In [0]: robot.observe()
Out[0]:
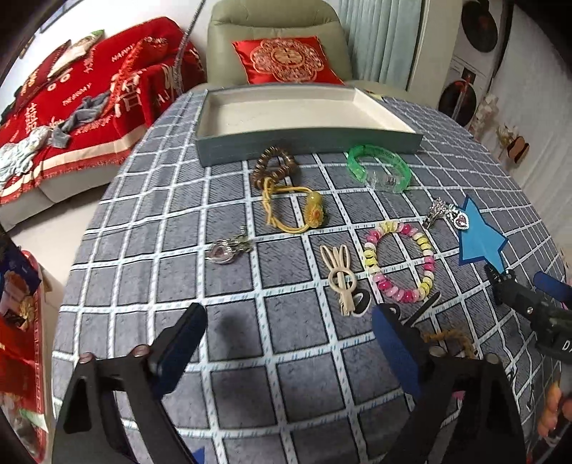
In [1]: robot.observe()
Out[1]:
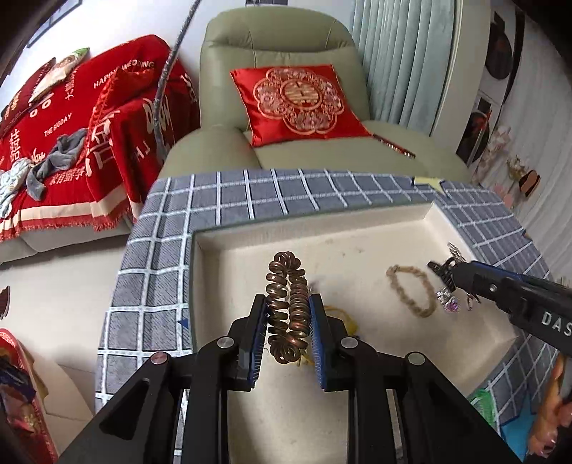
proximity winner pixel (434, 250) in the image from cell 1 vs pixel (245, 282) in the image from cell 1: Pixel (245, 282) in the image from cell 1
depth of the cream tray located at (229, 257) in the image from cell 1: 21 centimeters
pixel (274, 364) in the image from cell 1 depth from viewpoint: 14 centimeters
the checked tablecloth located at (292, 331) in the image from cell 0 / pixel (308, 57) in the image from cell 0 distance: 103 centimeters
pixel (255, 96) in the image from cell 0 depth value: 33 centimeters
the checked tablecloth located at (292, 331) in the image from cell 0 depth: 13 centimeters
